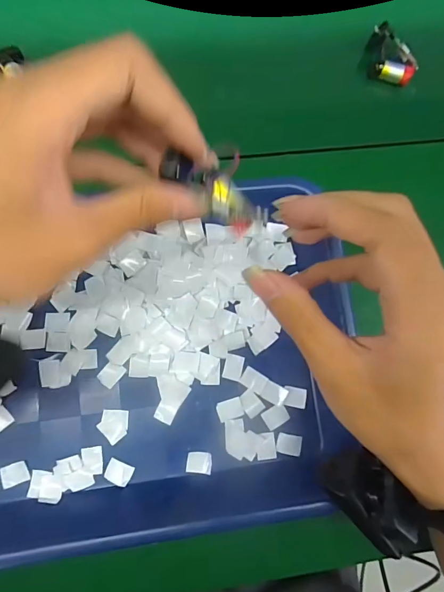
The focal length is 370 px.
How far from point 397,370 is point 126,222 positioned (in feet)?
0.43

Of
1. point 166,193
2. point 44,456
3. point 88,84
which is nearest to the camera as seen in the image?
point 88,84

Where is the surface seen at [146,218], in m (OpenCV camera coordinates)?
(-0.033, -0.035, 0.165)

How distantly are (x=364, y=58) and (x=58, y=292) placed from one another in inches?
14.14

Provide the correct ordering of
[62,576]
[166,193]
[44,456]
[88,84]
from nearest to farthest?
[88,84]
[166,193]
[44,456]
[62,576]

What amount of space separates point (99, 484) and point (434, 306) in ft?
0.86

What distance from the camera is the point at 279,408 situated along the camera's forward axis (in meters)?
0.30

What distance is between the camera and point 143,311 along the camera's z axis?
29.8cm

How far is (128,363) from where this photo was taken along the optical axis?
293 mm

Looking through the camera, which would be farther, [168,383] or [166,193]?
[168,383]

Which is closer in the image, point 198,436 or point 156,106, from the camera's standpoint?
point 156,106

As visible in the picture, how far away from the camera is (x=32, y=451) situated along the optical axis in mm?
280

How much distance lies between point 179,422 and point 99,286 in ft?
0.41

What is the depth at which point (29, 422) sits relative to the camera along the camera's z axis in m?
0.28

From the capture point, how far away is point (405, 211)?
6.32 inches

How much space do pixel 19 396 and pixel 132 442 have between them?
9.3 cm

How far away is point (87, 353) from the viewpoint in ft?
0.96

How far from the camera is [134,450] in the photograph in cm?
28.7

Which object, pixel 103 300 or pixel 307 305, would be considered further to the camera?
pixel 103 300

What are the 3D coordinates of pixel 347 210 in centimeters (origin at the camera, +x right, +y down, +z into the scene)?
(5.2, -3.5, 15.2)

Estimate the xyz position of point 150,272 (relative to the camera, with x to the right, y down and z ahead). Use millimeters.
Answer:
(-58, -19, 301)

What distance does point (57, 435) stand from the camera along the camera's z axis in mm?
283

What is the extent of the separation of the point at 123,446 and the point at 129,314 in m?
0.10
